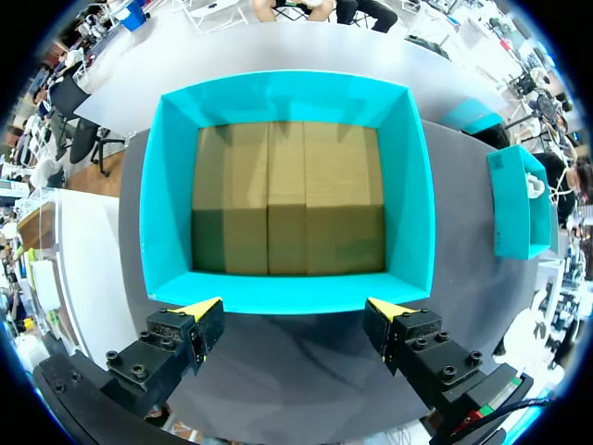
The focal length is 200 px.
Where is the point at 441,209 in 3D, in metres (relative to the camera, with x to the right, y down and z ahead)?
(0.319, -0.039, 0.340)

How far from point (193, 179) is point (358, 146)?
0.317m

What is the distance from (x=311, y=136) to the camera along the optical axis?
1.082 ft

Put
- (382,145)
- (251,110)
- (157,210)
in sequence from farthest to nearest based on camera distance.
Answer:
(382,145) → (251,110) → (157,210)

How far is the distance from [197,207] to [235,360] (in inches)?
12.88

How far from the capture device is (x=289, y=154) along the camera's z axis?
1.083 feet

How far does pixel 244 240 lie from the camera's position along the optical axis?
1.086ft

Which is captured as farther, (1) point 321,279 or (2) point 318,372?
(2) point 318,372

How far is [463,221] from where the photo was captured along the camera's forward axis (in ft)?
1.119

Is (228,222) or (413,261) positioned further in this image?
(228,222)

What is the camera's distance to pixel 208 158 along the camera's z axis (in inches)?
12.97

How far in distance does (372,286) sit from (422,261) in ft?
0.266

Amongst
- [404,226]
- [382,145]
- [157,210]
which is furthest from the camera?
[382,145]

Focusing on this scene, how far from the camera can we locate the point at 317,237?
1.090ft

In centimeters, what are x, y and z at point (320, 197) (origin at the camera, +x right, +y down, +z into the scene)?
(4.3, -5.1, 33.2)

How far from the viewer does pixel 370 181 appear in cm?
33.2

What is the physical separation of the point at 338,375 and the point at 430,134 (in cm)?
58.7

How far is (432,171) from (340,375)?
0.496m

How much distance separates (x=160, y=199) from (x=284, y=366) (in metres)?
0.391

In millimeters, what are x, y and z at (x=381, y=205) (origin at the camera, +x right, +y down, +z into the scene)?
(157, -39, 332)

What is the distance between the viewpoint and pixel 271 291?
252mm

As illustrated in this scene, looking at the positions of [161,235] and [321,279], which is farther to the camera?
[321,279]

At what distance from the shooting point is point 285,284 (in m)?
0.285
